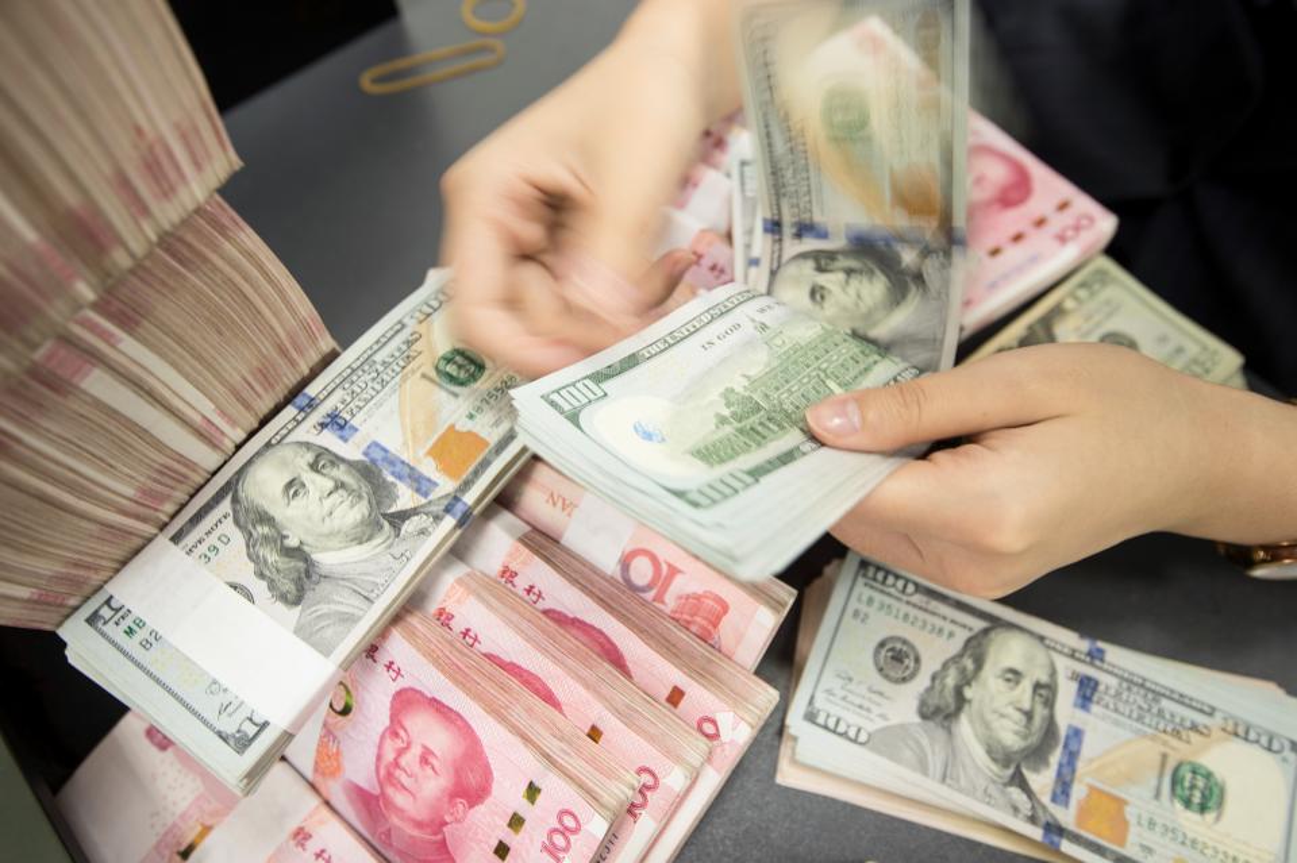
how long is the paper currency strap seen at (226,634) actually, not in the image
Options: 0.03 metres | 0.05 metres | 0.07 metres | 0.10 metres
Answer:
0.07 metres
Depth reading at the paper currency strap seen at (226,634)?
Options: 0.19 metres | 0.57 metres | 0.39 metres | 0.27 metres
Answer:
0.27 metres
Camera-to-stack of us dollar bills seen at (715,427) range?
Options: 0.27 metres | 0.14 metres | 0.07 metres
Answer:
0.27 metres
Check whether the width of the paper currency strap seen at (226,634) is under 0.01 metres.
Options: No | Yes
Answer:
No
